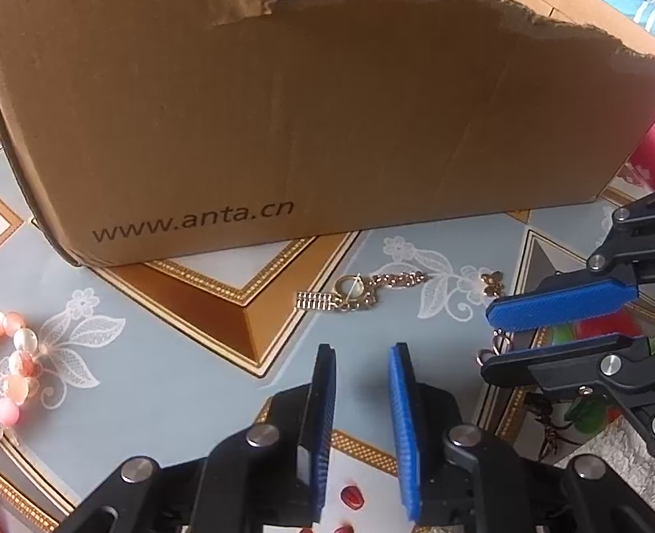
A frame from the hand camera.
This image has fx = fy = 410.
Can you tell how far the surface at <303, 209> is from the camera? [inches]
6.0 inches

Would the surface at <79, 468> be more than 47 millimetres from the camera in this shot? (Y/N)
Y

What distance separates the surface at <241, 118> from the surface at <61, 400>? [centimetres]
11.1 centimetres

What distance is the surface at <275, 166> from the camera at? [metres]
0.130 metres

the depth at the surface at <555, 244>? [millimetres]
193 millimetres

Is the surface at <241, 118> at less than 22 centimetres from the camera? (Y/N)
Y

